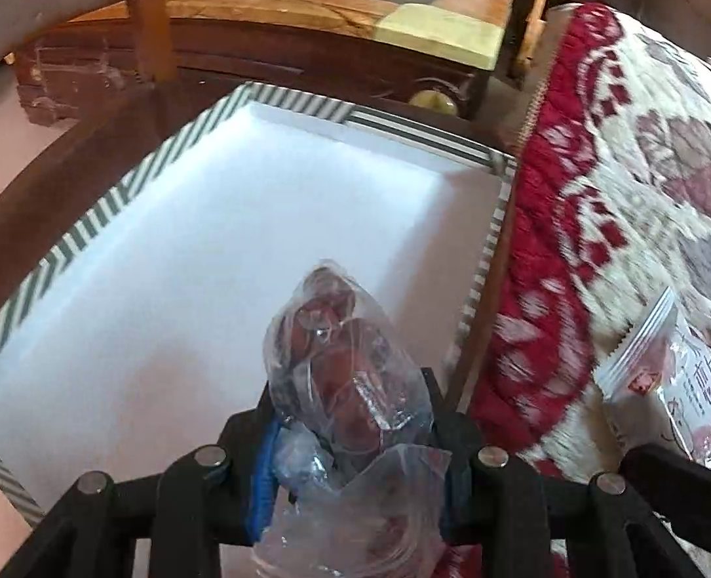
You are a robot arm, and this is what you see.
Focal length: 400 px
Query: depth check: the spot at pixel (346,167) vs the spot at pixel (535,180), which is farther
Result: spot at pixel (535,180)
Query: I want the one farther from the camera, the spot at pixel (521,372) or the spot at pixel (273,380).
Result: spot at pixel (521,372)
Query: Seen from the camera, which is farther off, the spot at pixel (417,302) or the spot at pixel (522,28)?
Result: spot at pixel (522,28)
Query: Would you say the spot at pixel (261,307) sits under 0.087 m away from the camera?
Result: No
